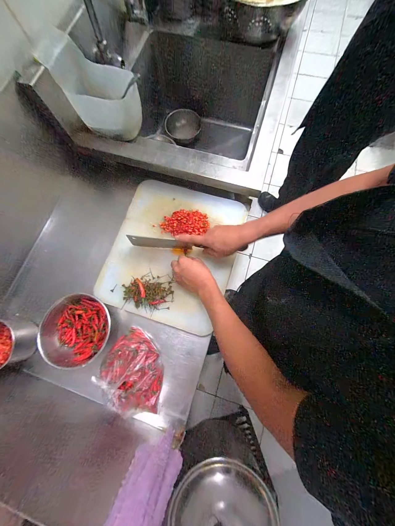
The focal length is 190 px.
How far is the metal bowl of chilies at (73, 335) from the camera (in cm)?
48.8
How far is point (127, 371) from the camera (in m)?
0.44
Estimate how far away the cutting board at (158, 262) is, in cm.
54.6
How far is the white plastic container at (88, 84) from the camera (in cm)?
50.6
